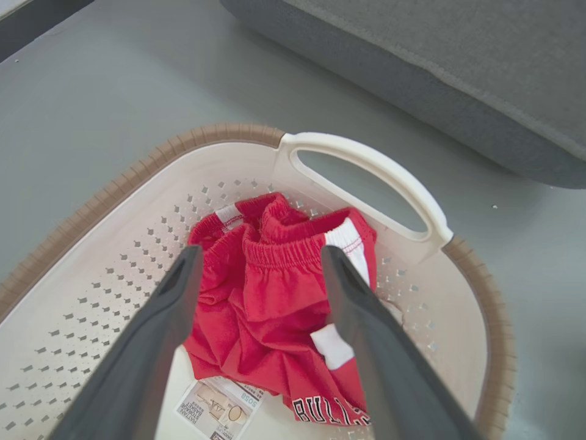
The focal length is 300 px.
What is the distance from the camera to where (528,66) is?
245 mm

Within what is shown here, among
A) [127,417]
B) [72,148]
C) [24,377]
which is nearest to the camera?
[127,417]

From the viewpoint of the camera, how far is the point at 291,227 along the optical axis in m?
0.195

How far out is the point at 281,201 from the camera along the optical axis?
0.213 m

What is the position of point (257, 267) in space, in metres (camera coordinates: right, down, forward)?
(-0.024, 0.033, 0.199)

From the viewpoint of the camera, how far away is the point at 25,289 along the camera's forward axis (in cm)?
13.9

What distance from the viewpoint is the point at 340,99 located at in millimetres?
429

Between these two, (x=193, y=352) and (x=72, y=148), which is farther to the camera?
(x=72, y=148)

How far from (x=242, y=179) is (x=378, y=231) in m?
0.106

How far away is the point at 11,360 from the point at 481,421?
9.95 inches

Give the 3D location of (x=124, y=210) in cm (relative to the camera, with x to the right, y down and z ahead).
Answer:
(-10.4, -0.6, 17.3)

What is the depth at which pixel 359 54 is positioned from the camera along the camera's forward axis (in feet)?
1.078

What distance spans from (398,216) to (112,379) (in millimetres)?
352

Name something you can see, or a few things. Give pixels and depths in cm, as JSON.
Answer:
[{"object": "red clothing", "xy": [269, 305], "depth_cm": 20.1}]

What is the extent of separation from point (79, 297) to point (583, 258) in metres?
0.557

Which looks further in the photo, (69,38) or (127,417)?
(69,38)

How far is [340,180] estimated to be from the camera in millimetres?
375

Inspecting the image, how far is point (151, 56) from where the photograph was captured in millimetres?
421
